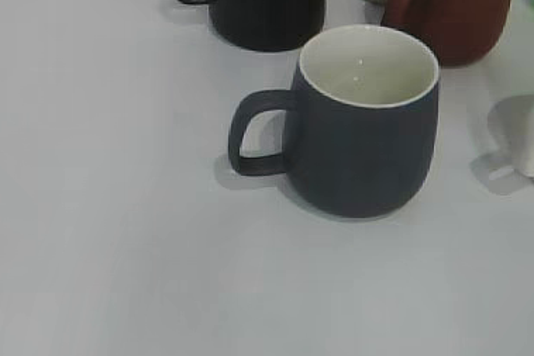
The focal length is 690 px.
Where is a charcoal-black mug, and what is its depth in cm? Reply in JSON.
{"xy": [359, 117], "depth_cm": 35.2}
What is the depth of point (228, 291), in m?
0.36
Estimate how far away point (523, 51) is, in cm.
54.9
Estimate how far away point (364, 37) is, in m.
0.40
